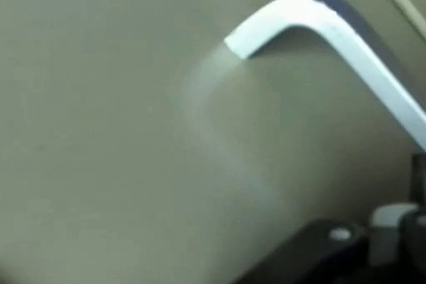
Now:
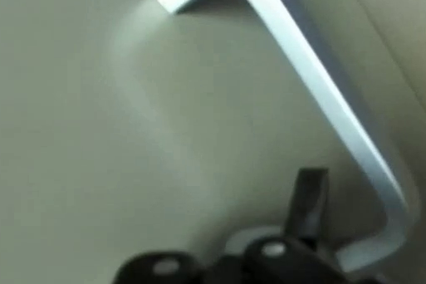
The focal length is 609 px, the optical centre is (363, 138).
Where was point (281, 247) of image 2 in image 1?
on the gripper
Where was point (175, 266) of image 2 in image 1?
on the gripper
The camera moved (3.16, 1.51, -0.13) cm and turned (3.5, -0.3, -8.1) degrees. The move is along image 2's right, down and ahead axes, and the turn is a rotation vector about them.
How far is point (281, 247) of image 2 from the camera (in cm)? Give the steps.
Match in image 1: it moves with the camera, so can't triangulate
Estimated depth ≈ 11.7 cm
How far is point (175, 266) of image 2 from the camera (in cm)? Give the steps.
Match in image 1: it moves with the camera, so can't triangulate
Estimated depth ≈ 10.9 cm
